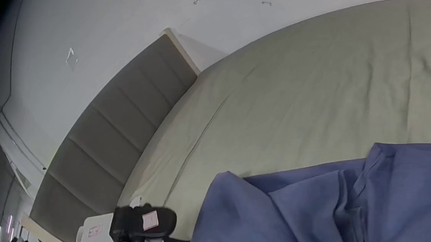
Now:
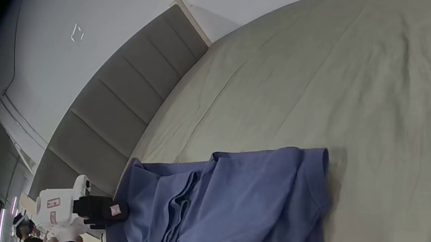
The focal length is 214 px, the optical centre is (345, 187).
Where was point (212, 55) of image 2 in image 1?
[201, 84]
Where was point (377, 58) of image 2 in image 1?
[343, 89]
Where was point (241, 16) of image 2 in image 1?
[227, 44]
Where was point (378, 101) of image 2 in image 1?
[341, 131]
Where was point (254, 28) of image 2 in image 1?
[239, 57]
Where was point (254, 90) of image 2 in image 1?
[237, 123]
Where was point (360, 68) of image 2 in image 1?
[328, 100]
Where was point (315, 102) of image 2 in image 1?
[288, 134]
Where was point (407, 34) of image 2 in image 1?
[373, 61]
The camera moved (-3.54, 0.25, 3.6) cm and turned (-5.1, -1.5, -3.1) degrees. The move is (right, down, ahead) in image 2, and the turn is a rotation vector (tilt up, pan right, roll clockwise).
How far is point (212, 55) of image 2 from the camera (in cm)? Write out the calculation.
In image 1: (201, 84)
Lens distortion: too large to triangulate
Estimated depth: about 68.9 cm
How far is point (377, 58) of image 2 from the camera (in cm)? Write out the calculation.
In image 1: (343, 89)
Lens distortion: too large to triangulate
Estimated depth: about 30.7 cm
